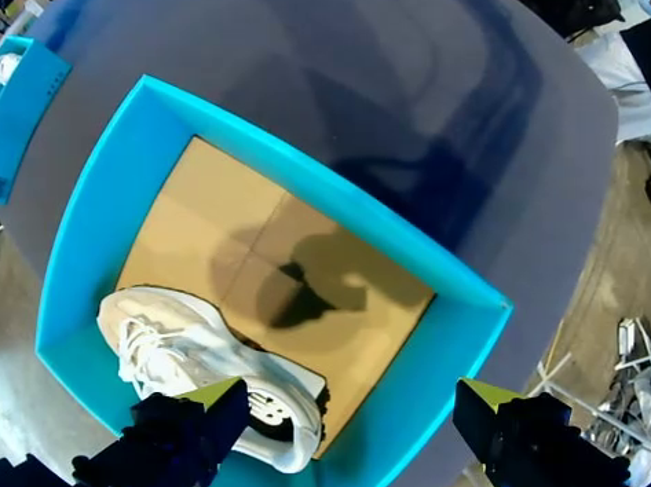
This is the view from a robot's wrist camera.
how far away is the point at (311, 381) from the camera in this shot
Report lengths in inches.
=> 11.9 in
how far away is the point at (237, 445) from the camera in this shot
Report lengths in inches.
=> 9.0 in
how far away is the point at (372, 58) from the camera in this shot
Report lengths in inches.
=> 13.4 in
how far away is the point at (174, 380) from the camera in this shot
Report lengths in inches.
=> 8.2 in
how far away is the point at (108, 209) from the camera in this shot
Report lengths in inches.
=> 9.4 in
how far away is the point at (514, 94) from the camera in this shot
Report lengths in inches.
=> 13.6 in
